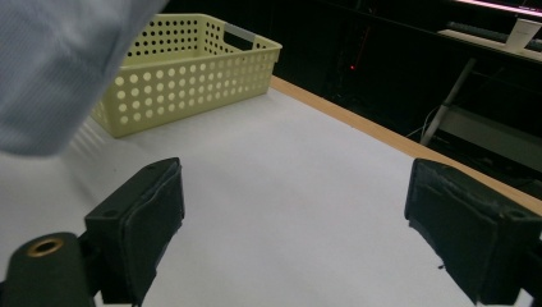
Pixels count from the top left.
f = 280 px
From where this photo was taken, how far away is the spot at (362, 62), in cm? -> roughly 190.3 cm
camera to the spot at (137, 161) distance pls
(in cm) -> roughly 29.2 cm
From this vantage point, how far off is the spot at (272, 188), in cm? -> roughly 29.4 cm
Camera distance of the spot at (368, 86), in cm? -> roughly 190.3 cm
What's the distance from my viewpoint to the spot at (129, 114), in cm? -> roughly 31.1 cm
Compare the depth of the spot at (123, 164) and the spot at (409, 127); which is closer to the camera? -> the spot at (123, 164)
